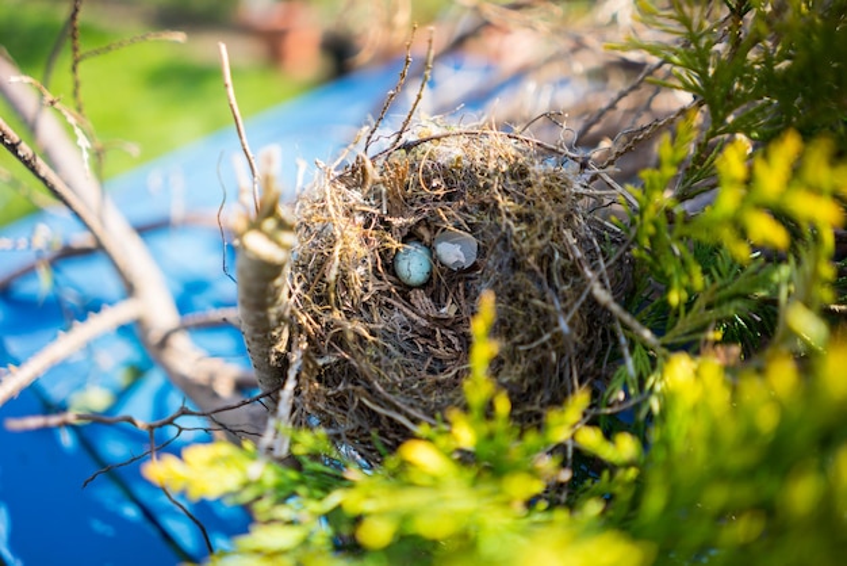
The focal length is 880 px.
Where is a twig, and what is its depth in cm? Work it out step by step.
Location: (238, 119)
Edge pixels: (219, 44), (257, 211)
Size in pixels = √((257 − 219)² + (211 − 44)²) = 171 px
Actual size ≈ 8.8 cm
Distance = focal length × actual size ÷ size in pixels = 880 × 8.8 ÷ 171 = 45.3 cm
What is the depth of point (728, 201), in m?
0.355
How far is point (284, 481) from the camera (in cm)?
38.1
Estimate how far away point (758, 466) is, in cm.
32.9
